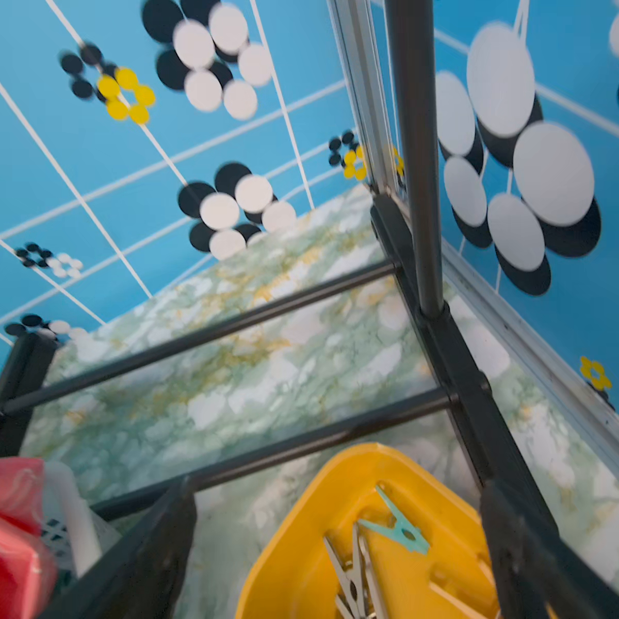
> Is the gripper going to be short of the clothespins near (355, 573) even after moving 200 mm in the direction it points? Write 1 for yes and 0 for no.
0
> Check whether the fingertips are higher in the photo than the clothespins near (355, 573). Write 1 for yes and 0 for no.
1.
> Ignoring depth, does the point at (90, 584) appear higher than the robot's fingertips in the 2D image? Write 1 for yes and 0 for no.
0.
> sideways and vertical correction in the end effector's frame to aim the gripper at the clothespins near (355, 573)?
The in-plane displacement from the gripper axis to the clothespins near (355, 573) amounts to 14 mm right and 200 mm down.
